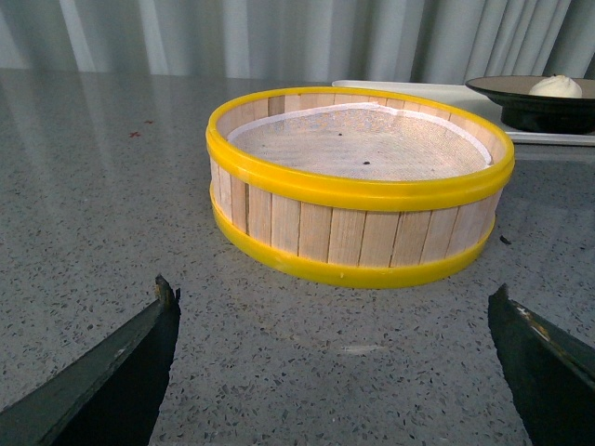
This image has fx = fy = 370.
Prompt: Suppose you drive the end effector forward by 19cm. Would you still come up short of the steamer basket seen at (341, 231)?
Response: No

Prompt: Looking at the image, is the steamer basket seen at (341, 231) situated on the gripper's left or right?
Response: Right

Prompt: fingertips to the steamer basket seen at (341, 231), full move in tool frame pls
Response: Right 1.5cm / down 3.2cm / forward 9.4cm

